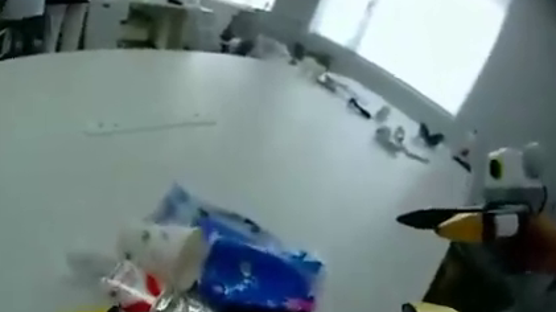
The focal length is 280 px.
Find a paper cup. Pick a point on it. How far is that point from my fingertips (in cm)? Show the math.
Where the fingertips would meet: pixel (247, 298), depth ≈ 12.4 cm
Paper cup: pixel (169, 253), depth ≈ 26.0 cm
Forward = object depth − fingertip depth = 26.0 − 12.4 = 13.6 cm
Right of the fingertips ≈ -7.8 cm
Down from the fingertips ≈ 1.0 cm
Straight-line distance = √(forward² + right² + down²) = √(13.6² + (-7.8)² + 1.0²) = 15.7 cm
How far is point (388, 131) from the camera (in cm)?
95.9
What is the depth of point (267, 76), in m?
1.128
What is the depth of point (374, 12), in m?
2.052
